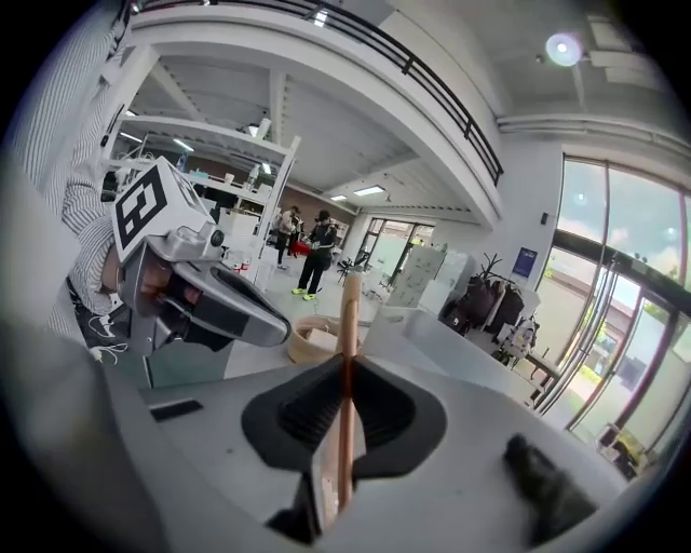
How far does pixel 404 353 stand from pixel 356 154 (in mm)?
3438

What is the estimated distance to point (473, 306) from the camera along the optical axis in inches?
74.27

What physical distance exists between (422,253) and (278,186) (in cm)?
310.3

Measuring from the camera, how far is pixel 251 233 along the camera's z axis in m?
1.583

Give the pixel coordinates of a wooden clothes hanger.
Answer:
(349, 309)

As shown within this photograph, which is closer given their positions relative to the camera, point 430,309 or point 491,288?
point 491,288

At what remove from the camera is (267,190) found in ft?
4.094

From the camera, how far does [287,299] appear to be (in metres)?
2.892

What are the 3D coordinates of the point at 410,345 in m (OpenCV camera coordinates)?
(0.116, 0.129, 0.280)

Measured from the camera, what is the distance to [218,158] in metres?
4.064

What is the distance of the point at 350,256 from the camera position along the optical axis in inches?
210.57

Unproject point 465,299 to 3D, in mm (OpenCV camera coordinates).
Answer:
(1703, 349, 2064)

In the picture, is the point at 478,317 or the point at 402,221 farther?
the point at 402,221

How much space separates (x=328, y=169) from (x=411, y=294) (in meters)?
3.712

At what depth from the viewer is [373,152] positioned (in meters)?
2.454

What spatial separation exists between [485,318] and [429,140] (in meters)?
2.434

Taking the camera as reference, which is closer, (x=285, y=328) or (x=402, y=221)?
(x=285, y=328)

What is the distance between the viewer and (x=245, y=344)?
39.4 centimetres
